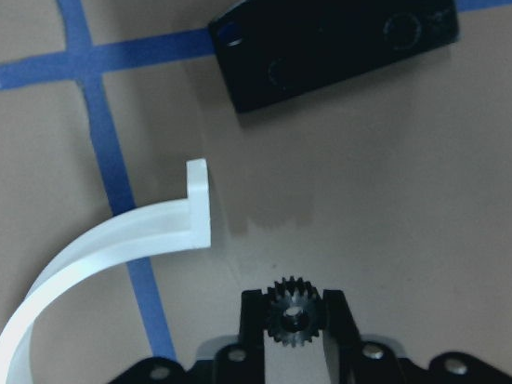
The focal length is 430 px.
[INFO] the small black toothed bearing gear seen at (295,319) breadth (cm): 1.8
